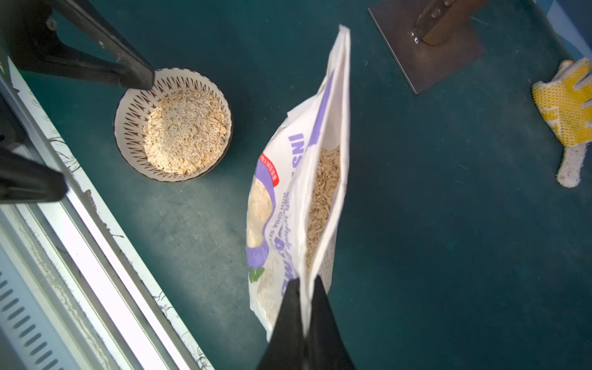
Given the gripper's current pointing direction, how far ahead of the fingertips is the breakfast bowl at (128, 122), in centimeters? ~14.8 centimetres
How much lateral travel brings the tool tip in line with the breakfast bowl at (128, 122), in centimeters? 17.2 centimetres to the left
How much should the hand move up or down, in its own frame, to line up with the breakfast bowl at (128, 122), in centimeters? 4.1 centimetres up
